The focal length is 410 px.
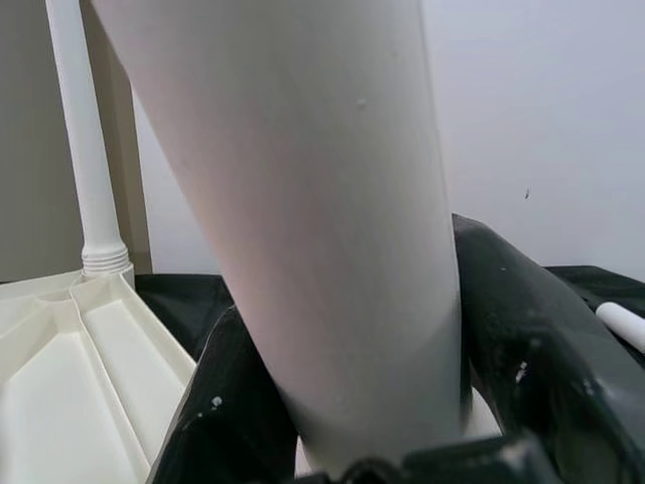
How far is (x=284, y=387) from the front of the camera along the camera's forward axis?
2.50 inches

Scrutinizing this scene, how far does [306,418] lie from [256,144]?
0.04 metres

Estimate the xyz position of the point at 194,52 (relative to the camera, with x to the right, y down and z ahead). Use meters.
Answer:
(-0.018, -0.025, 0.055)

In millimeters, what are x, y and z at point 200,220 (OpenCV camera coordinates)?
(-18, -3, 59)

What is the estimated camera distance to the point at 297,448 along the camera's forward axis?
0.07 metres

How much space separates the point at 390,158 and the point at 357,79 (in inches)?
0.48

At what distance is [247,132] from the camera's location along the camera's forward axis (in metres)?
0.06

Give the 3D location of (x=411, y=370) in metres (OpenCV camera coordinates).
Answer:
(0.013, 0.020, 0.060)

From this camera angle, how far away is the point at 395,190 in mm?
56

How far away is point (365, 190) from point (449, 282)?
2.0 centimetres

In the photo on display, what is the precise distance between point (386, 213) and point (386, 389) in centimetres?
2.7

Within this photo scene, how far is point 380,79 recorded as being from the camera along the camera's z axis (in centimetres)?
5.8

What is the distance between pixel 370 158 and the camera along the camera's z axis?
57 millimetres

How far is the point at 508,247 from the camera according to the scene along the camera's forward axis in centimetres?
7.0

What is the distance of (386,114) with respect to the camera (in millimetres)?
58

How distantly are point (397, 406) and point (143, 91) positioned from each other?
6.1 cm

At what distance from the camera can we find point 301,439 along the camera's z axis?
0.07 meters

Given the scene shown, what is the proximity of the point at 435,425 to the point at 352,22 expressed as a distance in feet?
0.21
